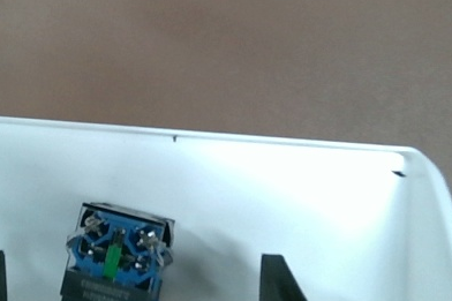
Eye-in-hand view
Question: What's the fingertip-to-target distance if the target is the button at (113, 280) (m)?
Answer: 0.022

